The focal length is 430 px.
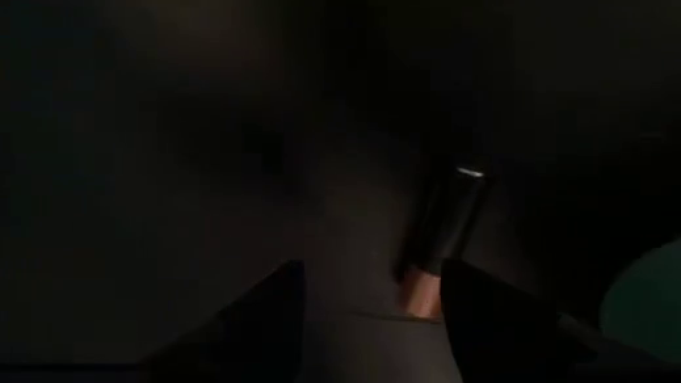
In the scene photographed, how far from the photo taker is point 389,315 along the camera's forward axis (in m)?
0.15

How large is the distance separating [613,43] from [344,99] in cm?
7.4

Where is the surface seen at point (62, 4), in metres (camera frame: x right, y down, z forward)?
(-0.071, -0.048, 0.108)

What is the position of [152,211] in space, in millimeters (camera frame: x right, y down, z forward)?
(-58, 6, 130)

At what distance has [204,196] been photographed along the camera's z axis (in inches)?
5.07

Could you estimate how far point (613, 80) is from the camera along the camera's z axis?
0.12 meters

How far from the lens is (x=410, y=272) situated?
0.451ft

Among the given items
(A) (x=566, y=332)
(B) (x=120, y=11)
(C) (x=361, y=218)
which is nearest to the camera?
(A) (x=566, y=332)

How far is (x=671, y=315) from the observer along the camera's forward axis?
119 millimetres

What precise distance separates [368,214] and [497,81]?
53 mm

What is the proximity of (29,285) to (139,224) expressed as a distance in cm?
4.7

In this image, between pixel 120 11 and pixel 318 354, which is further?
pixel 318 354

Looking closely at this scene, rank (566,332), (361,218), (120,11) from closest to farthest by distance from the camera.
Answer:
(566,332)
(120,11)
(361,218)

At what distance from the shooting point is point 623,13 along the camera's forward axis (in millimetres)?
114

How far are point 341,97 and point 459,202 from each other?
0.152 feet

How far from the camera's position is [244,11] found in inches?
4.34

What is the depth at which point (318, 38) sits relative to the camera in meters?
0.11

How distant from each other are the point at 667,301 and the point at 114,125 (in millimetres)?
166

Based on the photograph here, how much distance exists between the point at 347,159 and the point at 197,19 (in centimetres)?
5.5

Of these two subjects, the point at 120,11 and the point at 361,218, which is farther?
the point at 361,218

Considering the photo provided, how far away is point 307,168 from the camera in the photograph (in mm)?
127

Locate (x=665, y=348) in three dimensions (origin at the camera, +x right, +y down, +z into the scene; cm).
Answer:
(8.7, 4.2, 11.4)

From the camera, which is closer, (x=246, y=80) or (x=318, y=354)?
(x=246, y=80)
